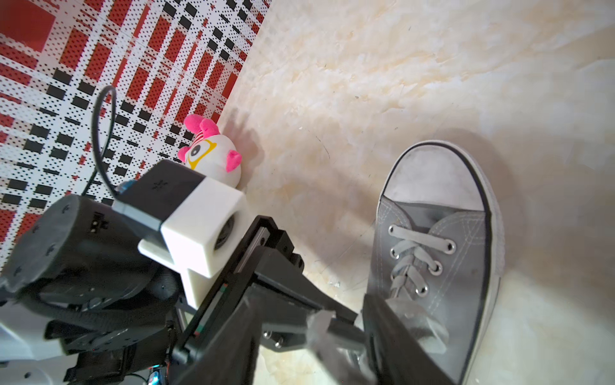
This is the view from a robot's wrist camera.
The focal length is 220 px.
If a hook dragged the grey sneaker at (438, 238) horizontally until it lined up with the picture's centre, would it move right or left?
left
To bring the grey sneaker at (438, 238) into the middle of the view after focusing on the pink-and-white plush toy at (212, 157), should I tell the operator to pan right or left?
right
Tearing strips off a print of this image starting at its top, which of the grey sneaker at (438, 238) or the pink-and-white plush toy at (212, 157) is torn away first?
the pink-and-white plush toy
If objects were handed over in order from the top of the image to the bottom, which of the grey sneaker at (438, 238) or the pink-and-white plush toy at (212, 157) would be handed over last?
the grey sneaker
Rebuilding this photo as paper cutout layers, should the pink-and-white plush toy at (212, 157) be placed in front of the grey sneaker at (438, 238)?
no
